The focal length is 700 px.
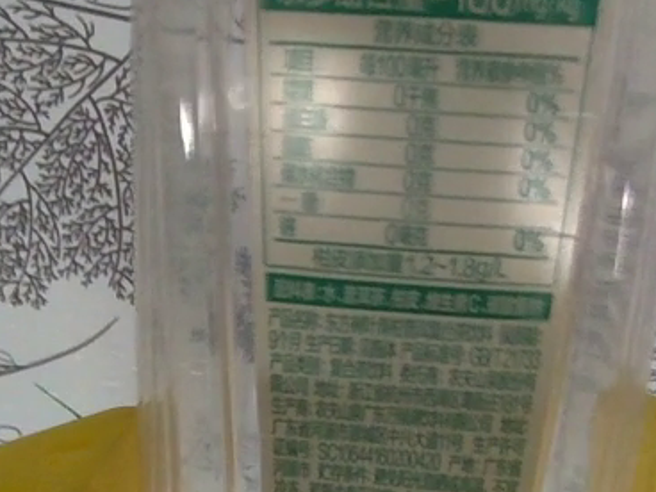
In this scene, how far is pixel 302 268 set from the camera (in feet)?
0.222

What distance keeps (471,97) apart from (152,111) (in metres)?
0.076

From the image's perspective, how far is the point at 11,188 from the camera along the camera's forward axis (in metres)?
0.129

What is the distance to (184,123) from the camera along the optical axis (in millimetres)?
119

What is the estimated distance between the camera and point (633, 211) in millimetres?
118

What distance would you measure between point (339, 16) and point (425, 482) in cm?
4.9

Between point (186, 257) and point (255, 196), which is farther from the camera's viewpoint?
point (186, 257)

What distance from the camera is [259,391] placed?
74 millimetres

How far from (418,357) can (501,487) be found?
1.9 cm

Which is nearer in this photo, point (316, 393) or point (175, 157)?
point (316, 393)

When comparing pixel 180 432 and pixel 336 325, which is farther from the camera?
pixel 180 432

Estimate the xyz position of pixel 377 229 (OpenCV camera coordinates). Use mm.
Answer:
(5, -2, 65)

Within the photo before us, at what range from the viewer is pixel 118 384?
0.139 meters

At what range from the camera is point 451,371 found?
0.071 meters

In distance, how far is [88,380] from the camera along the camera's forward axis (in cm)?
13.9

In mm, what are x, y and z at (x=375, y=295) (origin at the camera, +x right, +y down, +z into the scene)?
(5, 5, 68)

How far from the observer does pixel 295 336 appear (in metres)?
0.071

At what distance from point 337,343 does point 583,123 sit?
32 millimetres

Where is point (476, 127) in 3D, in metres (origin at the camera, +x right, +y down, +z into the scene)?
(0.013, -0.011, 0.061)

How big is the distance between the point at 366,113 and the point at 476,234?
0.61 inches

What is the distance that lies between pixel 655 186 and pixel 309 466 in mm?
78
